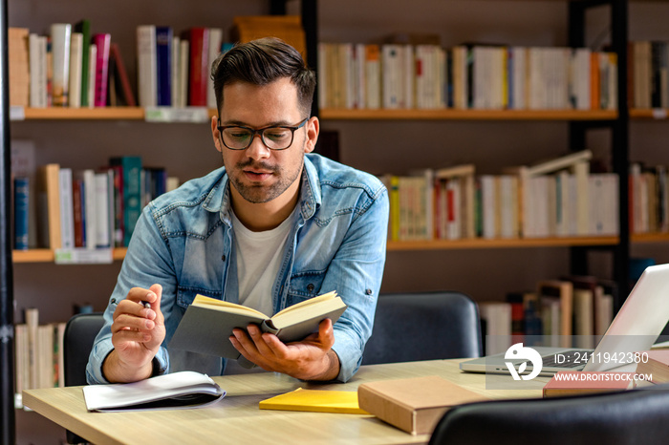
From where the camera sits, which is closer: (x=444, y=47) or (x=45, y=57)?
(x=45, y=57)

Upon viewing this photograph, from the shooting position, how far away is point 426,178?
294 cm

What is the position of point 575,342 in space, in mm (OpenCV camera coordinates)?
(898, 446, 3014)

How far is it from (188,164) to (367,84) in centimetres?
71

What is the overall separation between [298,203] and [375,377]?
425 mm

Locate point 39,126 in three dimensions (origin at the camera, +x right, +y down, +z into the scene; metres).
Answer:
(-1.02, -0.33, 2.81)

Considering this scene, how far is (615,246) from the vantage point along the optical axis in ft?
10.1

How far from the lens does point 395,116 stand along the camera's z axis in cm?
286

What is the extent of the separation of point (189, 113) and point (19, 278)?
84 cm

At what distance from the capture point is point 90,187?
2617mm

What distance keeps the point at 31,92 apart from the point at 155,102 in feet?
1.25

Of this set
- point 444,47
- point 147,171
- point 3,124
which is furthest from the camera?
point 444,47

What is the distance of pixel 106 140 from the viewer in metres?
2.88

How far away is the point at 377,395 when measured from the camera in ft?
3.73

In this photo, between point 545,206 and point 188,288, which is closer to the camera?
point 188,288

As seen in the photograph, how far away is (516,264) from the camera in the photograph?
3.35m

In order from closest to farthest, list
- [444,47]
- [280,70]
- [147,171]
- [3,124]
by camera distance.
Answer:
1. [280,70]
2. [3,124]
3. [147,171]
4. [444,47]

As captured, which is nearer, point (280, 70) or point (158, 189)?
point (280, 70)

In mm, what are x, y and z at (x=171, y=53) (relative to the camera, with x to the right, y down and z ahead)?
(-533, -552, 2650)

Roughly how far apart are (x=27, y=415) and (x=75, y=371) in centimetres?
138

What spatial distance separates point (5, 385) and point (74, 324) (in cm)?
70

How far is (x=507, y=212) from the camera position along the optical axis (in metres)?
3.03

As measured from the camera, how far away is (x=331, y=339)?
52.1 inches
